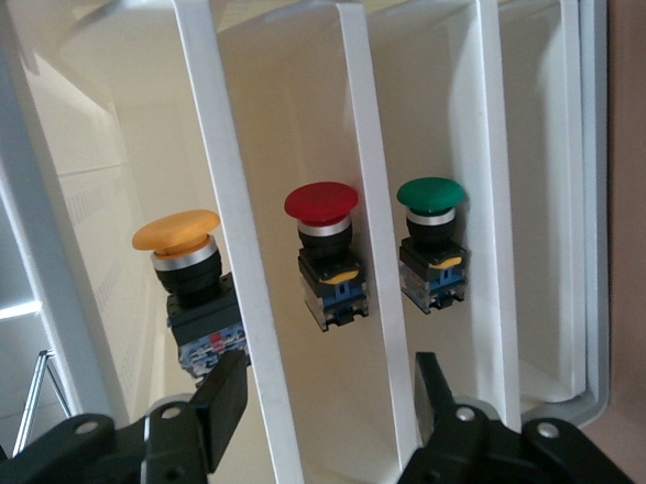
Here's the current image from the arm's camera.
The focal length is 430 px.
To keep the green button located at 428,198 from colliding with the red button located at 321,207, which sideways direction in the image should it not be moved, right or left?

left

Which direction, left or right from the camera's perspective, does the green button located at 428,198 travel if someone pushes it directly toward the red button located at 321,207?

left

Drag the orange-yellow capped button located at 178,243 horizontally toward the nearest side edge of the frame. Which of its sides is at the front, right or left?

left

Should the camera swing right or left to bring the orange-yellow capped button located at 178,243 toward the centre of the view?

left

